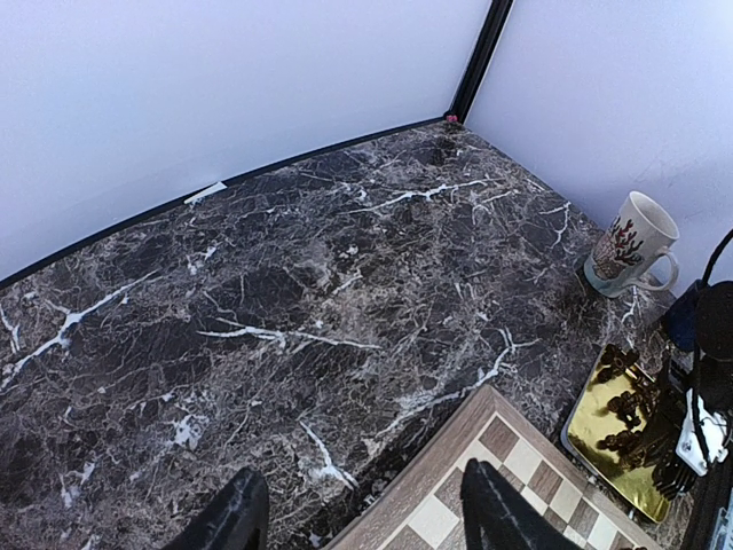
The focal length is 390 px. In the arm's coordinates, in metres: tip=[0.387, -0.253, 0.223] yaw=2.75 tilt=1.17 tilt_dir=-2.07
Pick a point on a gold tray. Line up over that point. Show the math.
Gold tray: pixel (591, 421)
Going straight down, the gripper lands at: (301, 539)
Gap right in the image ≈ 0.303 m
Gap up in the image ≈ 0.100 m
Image right, in the arm's axes = (cos(yaw), sin(yaw)) = (cos(2.75), sin(2.75)) = (-0.924, 0.382)
Image up, in the arm's axes = (-sin(yaw), cos(yaw)) = (-0.382, -0.924)
Move = gap right × image right + gap up × image up = 0.303 × (-0.924, 0.382) + 0.100 × (-0.382, -0.924) = (-0.318, 0.023) m
Target = tip + move = (0.387, -0.253) + (-0.318, 0.023) = (0.069, -0.230) m
Distance to move = √((-0.318)² + 0.023²) = 0.319 m
Lined up to begin with (within 0.02 m)? 0.319 ≥ 0.02, so no
